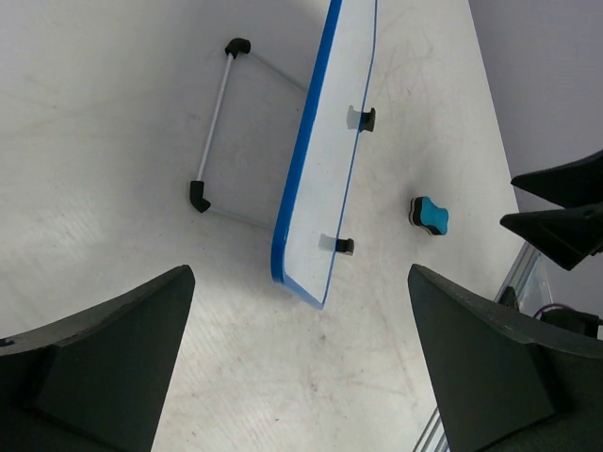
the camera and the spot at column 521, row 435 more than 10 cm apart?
no
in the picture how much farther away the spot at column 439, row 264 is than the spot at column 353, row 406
about 13.8 cm
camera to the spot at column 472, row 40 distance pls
about 65.4 cm
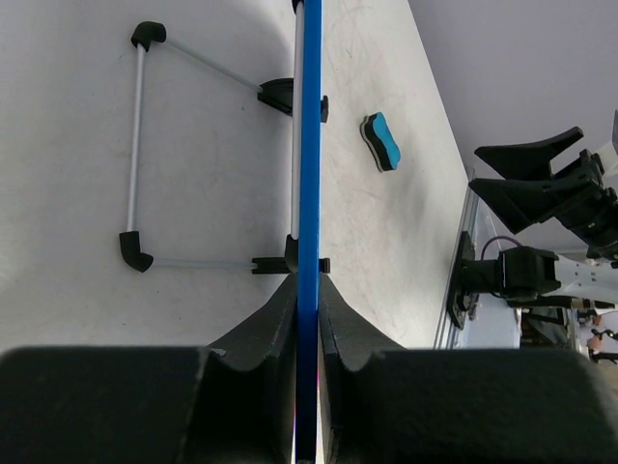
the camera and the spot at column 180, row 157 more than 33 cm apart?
no
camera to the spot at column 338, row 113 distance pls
about 42.4 cm
